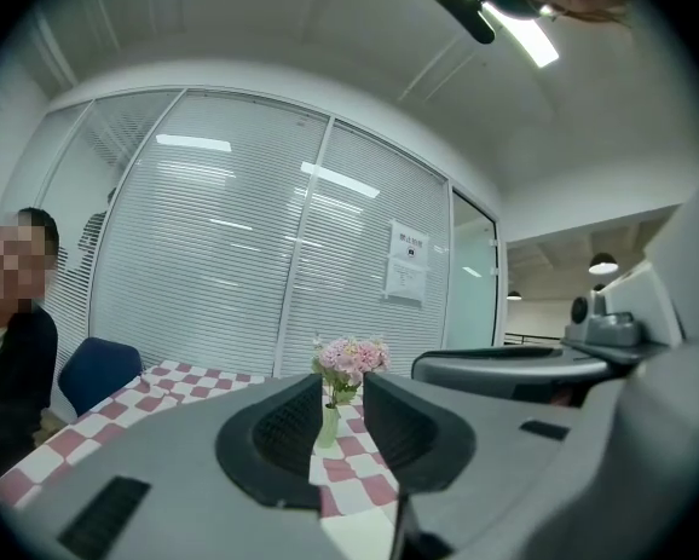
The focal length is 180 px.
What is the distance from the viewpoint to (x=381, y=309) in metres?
1.036

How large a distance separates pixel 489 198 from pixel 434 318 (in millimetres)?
1636

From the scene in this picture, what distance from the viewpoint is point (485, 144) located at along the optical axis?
5.804 feet

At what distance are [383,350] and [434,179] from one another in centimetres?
154.2

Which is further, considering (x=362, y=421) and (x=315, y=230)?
(x=315, y=230)

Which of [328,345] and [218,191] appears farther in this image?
[218,191]

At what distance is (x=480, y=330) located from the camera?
1.525 m

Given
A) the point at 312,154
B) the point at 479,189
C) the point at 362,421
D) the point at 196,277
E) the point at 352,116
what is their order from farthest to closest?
the point at 479,189, the point at 352,116, the point at 312,154, the point at 196,277, the point at 362,421

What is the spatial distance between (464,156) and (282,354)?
8.168 feet

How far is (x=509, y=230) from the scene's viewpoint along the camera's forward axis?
1.702 metres

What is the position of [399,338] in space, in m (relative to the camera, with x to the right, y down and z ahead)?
(0.309, 0.356, 1.068)

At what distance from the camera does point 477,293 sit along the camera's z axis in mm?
1532

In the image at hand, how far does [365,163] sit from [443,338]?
1323mm

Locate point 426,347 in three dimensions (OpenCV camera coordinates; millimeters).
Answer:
(524, 459, 1145)

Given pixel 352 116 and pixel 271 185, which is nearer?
pixel 271 185

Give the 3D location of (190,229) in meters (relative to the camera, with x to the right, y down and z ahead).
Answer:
(-0.751, -0.245, 0.675)

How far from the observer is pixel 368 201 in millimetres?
1068

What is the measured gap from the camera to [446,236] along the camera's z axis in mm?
1324

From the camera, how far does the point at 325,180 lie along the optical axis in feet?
3.182

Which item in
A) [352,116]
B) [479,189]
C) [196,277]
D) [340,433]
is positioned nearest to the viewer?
[340,433]

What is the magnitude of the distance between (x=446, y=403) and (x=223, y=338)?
912 millimetres

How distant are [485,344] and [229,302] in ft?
7.081

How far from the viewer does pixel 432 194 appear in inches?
51.94
